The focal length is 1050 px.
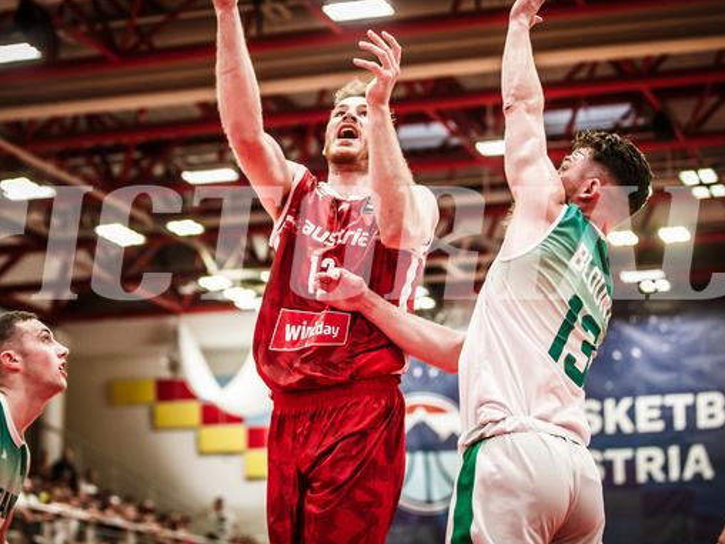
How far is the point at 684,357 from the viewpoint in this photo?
789 inches

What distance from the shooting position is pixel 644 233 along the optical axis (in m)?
20.8

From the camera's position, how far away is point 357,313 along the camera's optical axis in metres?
4.02

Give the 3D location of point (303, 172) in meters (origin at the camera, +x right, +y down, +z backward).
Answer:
(-0.24, -0.41, -4.25)

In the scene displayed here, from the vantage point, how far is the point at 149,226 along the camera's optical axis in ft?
65.2

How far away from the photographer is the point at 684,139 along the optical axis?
611 inches

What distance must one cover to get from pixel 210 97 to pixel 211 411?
495 inches

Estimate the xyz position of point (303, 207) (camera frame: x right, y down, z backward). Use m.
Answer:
(-0.24, -0.26, -4.26)

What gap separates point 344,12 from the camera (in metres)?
11.4

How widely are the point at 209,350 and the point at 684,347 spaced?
1119 cm

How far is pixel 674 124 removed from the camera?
15.4 meters

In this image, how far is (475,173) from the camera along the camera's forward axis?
19.7 metres

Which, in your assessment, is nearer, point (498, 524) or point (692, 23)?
point (498, 524)

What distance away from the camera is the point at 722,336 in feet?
65.8

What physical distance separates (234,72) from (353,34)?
895cm

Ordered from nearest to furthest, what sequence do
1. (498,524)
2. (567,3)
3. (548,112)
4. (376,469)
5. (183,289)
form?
1. (498,524)
2. (376,469)
3. (567,3)
4. (548,112)
5. (183,289)

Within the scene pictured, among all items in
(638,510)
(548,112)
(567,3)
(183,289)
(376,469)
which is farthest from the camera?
(183,289)

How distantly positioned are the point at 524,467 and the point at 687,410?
57.2 feet

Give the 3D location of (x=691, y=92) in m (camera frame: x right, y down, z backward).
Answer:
(4.94, -2.70, -15.81)

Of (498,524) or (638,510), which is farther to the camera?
(638,510)

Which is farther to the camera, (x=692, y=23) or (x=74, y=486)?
(x=74, y=486)

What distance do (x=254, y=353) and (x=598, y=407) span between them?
55.5ft

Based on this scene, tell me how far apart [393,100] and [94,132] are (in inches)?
185
